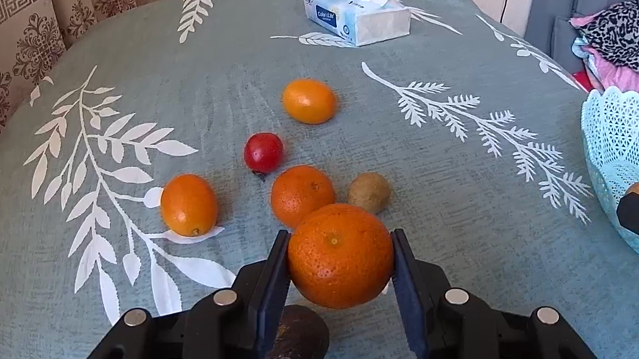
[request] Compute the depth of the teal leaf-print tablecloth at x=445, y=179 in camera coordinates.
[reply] 0.223 metres.
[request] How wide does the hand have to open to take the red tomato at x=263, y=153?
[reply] 0.029 metres.
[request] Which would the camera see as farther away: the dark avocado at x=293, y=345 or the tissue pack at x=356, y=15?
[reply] The tissue pack.
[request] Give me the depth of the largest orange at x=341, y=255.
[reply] 0.095 metres.
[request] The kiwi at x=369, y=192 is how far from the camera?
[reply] 0.187 metres.
